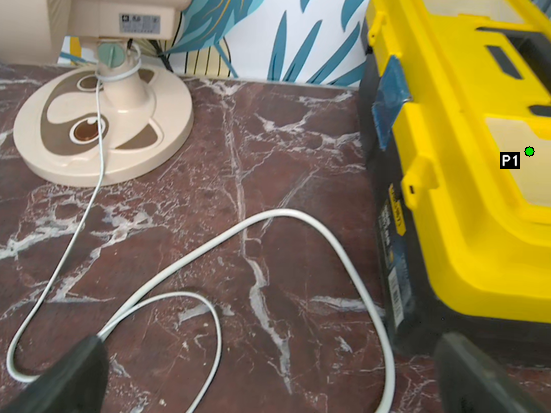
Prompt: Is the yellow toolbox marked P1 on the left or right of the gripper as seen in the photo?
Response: right

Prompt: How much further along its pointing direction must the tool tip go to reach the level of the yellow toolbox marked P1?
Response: 12.7 centimetres

